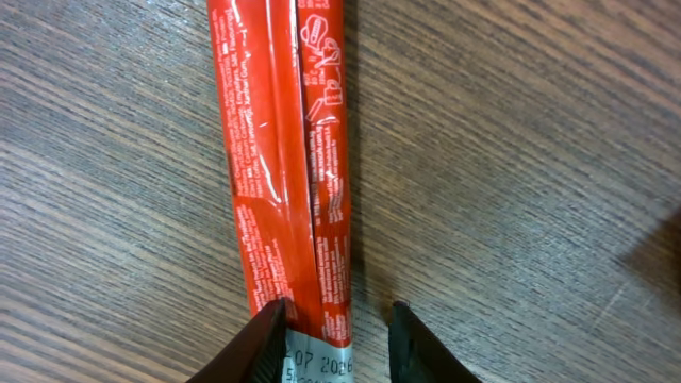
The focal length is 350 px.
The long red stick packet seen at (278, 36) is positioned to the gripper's left.
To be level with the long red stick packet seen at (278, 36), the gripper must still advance 1 centimeter.
